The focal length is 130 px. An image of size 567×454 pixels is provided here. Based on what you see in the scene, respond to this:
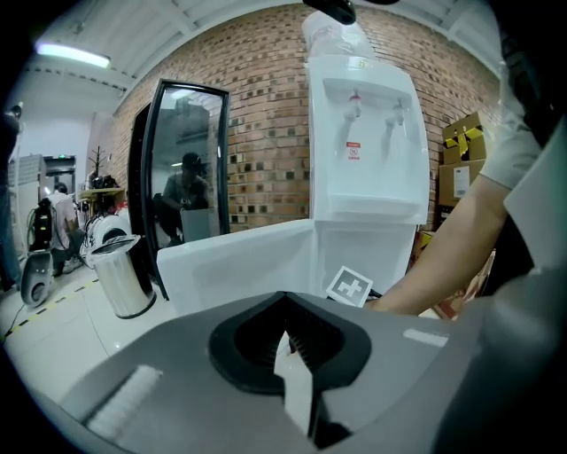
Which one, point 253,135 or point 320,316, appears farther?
point 253,135

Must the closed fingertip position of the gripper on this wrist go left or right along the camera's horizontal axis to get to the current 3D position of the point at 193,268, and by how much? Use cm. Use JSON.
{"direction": "left", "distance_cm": 9.6}

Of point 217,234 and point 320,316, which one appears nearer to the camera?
point 320,316

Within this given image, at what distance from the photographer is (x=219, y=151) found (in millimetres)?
555

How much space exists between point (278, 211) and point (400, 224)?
22.03 inches

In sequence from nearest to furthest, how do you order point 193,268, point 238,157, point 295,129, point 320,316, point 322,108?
point 320,316
point 193,268
point 322,108
point 295,129
point 238,157

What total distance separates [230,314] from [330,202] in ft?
0.861

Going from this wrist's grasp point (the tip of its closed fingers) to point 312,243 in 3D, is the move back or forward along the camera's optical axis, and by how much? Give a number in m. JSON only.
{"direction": "forward", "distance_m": 0.192}

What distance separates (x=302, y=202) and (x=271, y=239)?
520mm

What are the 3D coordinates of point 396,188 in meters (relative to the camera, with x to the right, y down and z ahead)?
(0.279, -0.092, 0.260)

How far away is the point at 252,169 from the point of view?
0.710 m

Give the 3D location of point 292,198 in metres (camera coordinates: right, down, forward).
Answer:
(0.058, -0.149, 0.698)

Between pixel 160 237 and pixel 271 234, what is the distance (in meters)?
0.562

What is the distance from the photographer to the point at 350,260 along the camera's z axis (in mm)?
329

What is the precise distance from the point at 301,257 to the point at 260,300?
0.218m

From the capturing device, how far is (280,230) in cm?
22.0

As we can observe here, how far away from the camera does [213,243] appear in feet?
0.440

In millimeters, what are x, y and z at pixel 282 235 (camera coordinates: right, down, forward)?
(0, 16, 227)

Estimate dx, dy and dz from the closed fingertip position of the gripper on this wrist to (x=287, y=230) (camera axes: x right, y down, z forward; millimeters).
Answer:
(2, -45, 124)

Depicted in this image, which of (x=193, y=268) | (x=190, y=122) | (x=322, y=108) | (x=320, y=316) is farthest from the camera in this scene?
(x=190, y=122)

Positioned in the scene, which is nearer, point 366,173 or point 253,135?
point 366,173

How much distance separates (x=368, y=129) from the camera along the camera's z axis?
24.6 centimetres

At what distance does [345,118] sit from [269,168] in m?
0.493

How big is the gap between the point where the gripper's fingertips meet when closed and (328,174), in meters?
0.244

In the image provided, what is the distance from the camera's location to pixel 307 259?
30.9 cm

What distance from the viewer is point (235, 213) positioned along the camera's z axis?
788mm

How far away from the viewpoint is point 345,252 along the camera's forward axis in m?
0.326
